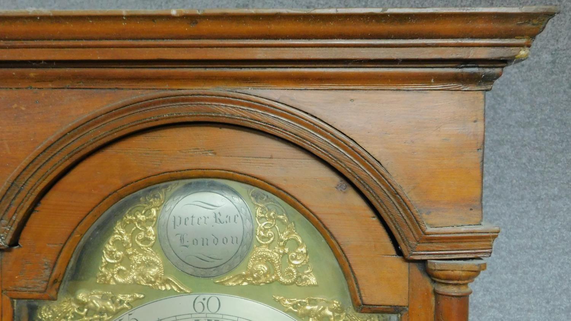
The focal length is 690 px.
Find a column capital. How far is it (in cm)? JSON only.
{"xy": [454, 275], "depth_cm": 50.1}
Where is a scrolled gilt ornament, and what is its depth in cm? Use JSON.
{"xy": [137, 248], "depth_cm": 53.1}
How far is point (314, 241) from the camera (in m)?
0.525
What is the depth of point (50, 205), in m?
0.527
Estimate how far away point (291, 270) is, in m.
0.525
